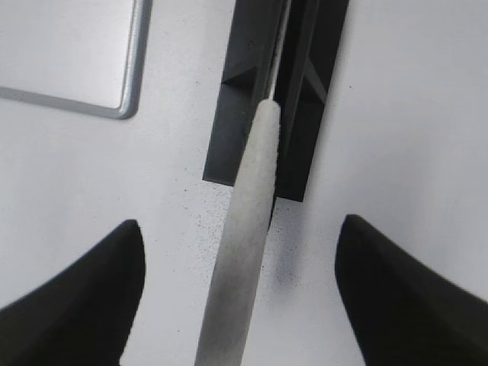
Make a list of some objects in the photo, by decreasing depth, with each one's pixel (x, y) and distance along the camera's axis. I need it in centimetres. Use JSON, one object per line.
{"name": "silver metal tray", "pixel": [84, 56], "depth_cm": 27.6}
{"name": "black plastic holder", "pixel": [240, 42], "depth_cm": 27.2}
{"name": "gray handled tool", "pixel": [226, 319], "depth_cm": 14.5}

